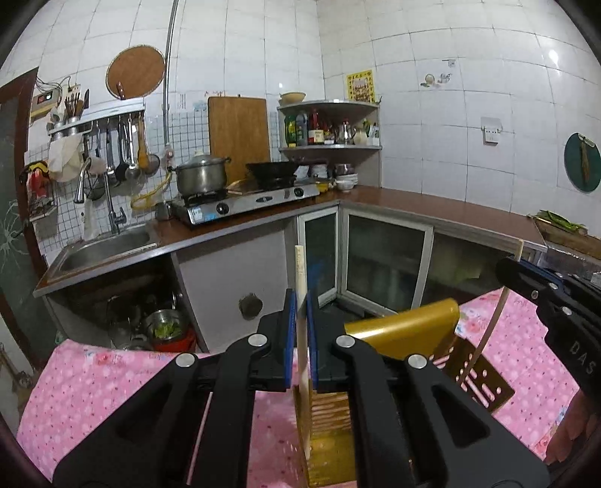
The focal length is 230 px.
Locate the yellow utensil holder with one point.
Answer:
[406,330]

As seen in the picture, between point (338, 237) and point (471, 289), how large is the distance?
80.0 centimetres

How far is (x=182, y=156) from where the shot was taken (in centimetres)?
116.3

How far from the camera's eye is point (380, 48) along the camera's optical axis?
1227 millimetres

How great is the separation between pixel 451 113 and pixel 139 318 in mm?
2117

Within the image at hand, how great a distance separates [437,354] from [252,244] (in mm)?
951

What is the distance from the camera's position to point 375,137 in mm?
1505

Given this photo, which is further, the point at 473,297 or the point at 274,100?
the point at 274,100

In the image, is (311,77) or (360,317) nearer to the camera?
(360,317)

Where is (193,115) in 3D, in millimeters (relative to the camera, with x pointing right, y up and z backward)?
(-634, 739, -1130)

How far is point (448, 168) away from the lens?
4.030 feet

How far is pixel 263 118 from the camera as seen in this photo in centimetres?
143.0

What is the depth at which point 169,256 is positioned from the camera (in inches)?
29.33

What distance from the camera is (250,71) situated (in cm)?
127.4

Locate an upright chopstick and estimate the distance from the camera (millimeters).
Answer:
[301,285], 124 millimeters

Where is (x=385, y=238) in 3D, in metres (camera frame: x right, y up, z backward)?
(0.434, 0.007, -1.130)

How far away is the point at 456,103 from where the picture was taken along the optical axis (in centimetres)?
102.0

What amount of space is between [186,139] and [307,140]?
2.679 feet

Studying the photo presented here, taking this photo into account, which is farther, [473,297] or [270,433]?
[473,297]
